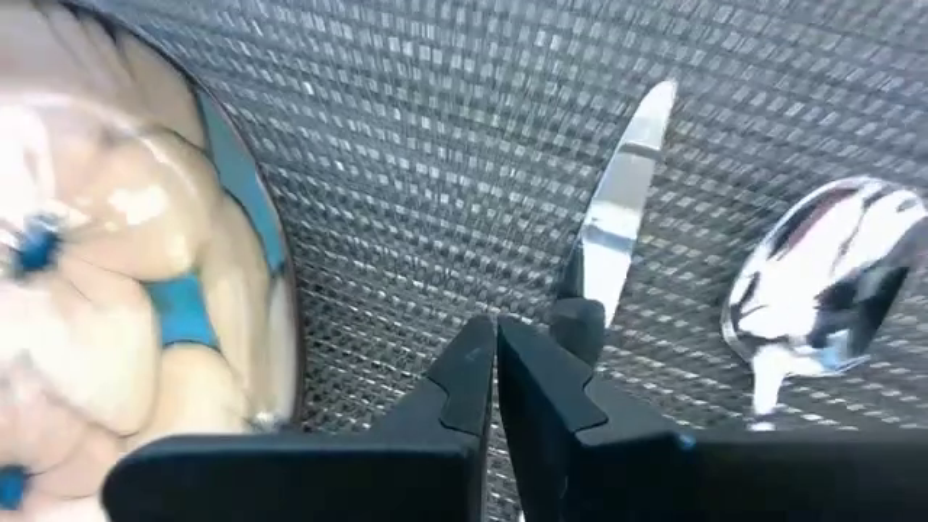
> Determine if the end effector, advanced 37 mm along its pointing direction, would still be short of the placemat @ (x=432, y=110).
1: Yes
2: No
1
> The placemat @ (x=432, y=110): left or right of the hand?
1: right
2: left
2
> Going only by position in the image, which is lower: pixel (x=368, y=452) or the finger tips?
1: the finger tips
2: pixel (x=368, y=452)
2
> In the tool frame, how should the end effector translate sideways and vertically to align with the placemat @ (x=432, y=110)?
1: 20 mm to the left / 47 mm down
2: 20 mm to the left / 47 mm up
2
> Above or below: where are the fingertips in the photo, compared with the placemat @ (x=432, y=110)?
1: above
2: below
2
